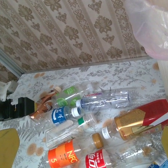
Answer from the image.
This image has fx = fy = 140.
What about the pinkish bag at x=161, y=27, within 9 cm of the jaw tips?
nope
